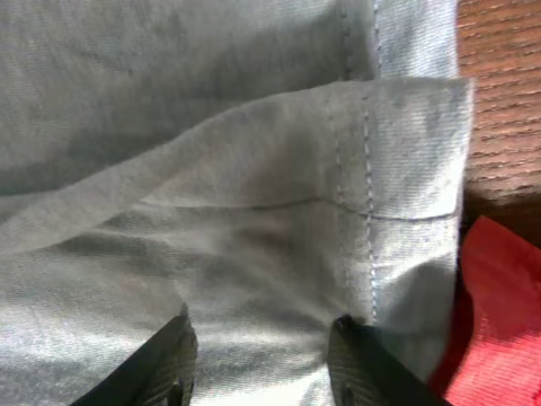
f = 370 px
**What distance separates the surface at (21, 248) from the camera? Answer in centimetres. Number only.**
9.0

**Tell me the distance from the viewpoint to the surface at (462, 268). Answer in centimetres. Number only.**
7.5

**distance from camera to the surface at (265, 257)? Answer in centimetres. Number only.**
8.8

**Kindly provide the distance between the surface at (21, 248) and the surface at (462, 268). Answer in centimetres. Number only.**
10.3

**Estimate the distance that separates the surface at (277, 42) and the surface at (51, 96). Answer in centimetres. Number only.**
5.0

**How far does the camera sit from the surface at (51, 96)? Answer in centimetres. Number only.**
7.8

**Does the gap between the lens and the surface at (400, 237) exceed 4 cm?**
yes

**Find the distance between the surface at (207, 93) and the camera. Answer in centimetres. Number only.**
7.6

